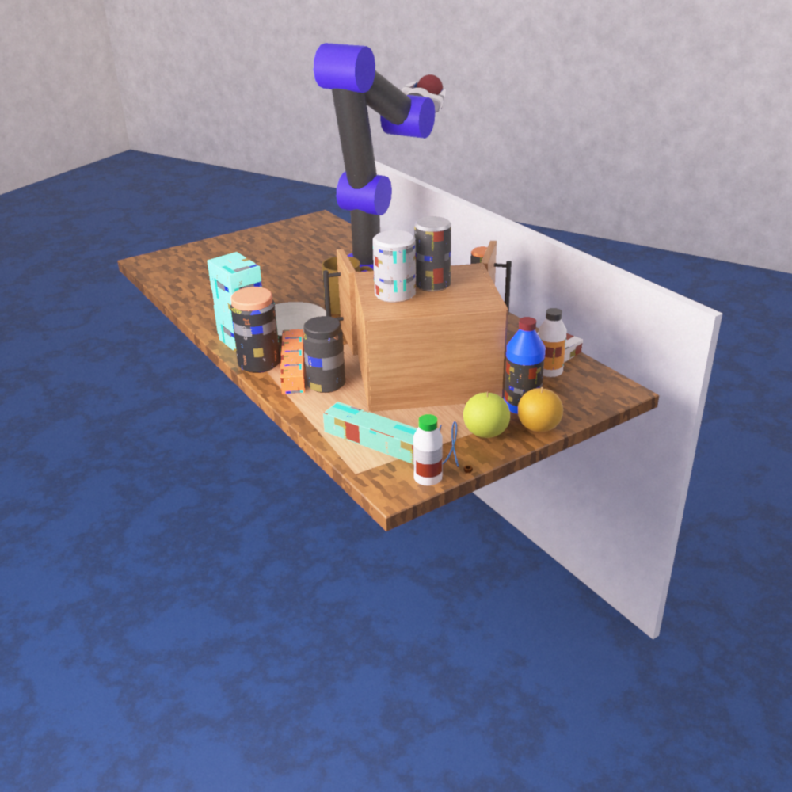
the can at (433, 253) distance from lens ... 1.54m
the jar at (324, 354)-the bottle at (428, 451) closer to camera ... the bottle
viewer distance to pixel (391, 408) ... 1.59m
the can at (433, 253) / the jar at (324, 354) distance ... 0.27m
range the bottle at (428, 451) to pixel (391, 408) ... 0.24m
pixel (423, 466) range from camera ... 1.39m
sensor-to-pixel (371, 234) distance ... 2.03m
